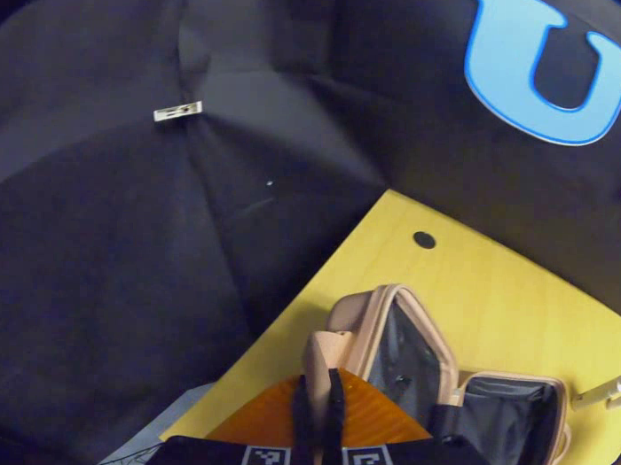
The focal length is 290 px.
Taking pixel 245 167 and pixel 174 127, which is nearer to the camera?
pixel 174 127

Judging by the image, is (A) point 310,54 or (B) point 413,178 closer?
(A) point 310,54

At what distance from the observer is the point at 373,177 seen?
2.026ft

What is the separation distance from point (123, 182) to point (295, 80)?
38.4 centimetres

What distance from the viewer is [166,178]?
1.619ft

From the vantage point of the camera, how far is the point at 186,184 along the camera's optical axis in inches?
20.79

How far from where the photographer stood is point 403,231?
54.9 cm

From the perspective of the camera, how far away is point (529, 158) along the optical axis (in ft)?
1.20

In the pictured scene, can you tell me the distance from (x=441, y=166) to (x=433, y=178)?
0.04 metres

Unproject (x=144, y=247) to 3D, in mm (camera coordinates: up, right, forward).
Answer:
(-30, -339, 514)

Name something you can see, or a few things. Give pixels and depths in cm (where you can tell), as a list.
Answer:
- yellow table (516, 292): 45.3 cm
- pump bottle (605, 389)

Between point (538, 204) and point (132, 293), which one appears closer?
point (538, 204)

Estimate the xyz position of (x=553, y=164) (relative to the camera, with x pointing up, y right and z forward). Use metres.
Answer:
(0.141, 0.407, 0.342)

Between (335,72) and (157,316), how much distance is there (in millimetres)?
711

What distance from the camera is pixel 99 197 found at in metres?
0.41

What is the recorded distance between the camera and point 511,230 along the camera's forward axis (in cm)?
49.4

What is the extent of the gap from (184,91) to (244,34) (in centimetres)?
16.3

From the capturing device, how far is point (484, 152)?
0.41m
